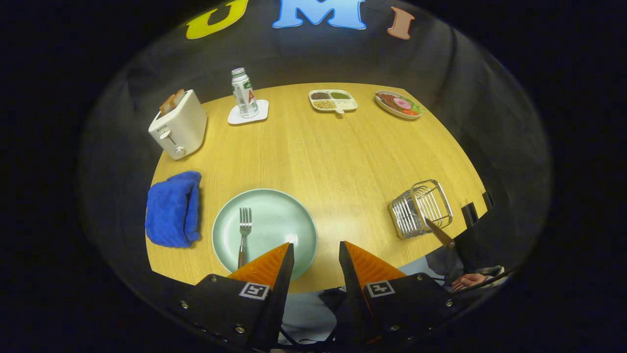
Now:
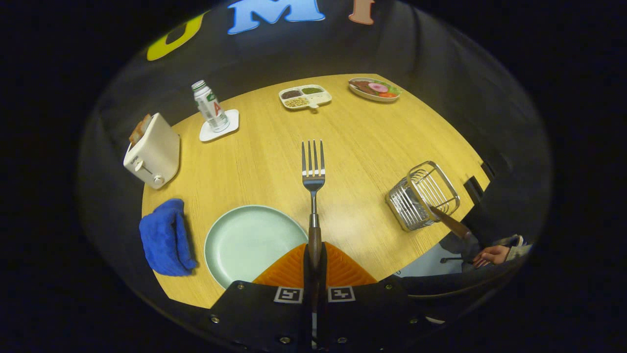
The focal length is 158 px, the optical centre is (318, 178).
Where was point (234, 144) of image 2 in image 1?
[260, 132]
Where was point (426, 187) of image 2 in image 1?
[426, 202]
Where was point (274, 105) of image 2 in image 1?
[303, 103]
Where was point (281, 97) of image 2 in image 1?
[310, 97]
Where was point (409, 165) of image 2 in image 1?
[415, 180]
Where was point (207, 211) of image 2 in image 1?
[224, 188]
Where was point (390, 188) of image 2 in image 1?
[394, 197]
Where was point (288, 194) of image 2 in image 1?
[304, 186]
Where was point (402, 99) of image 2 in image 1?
[422, 118]
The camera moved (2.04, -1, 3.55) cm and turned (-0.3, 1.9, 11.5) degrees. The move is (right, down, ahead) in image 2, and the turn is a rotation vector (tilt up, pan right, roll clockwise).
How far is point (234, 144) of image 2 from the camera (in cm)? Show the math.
Match in image 1: (260, 132)
Lens distortion: too large to triangulate
Depth by eye ≈ 37.1 cm
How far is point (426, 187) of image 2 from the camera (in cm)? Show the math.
Match in image 1: (426, 202)
Lens distortion: too large to triangulate
Depth by eye ≈ 29.5 cm
